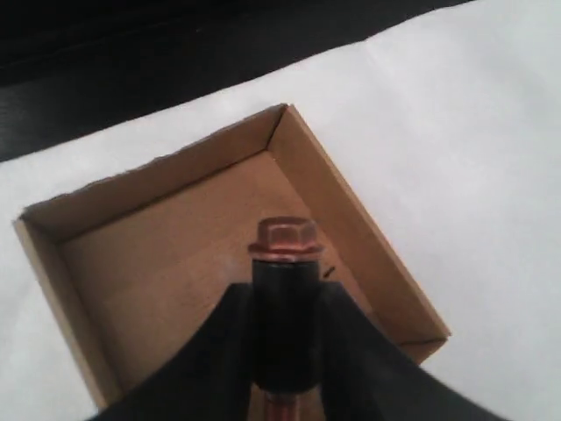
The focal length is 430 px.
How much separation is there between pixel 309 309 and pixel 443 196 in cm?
19.6

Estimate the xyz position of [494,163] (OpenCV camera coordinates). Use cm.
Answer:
(14.2, -1.9, 29.1)

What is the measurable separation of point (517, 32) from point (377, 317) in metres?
0.248

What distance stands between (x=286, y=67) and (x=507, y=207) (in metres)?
0.168

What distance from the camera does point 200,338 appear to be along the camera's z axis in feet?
0.282

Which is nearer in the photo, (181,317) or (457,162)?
(181,317)

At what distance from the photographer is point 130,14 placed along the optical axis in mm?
258

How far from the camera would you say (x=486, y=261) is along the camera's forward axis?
266 mm

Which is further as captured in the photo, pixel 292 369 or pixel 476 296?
pixel 476 296

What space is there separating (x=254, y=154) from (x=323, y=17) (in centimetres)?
11.5

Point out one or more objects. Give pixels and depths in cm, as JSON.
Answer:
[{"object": "sleeved bolt", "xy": [283, 241], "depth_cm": 10.7}]

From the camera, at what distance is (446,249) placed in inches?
10.32

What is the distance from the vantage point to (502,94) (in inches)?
12.28

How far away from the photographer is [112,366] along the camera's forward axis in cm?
20.3

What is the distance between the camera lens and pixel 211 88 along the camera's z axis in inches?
10.19

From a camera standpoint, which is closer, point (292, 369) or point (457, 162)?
point (292, 369)

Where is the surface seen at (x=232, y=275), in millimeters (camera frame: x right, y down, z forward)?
(-26, 44, 228)

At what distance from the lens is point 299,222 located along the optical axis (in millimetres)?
109
